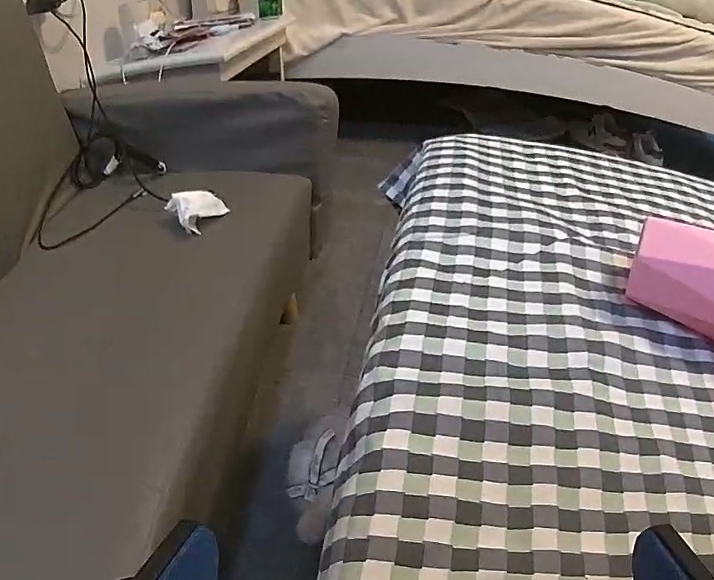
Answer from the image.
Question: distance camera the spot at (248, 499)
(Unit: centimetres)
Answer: 69.4 centimeters

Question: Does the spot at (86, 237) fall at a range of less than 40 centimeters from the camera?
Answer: no

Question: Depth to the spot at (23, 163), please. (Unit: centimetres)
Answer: 73.1 centimeters

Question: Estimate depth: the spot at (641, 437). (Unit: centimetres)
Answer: 19.3 centimeters

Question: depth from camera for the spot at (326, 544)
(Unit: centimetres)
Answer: 17.5 centimeters

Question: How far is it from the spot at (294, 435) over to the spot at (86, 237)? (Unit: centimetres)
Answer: 47.2 centimeters

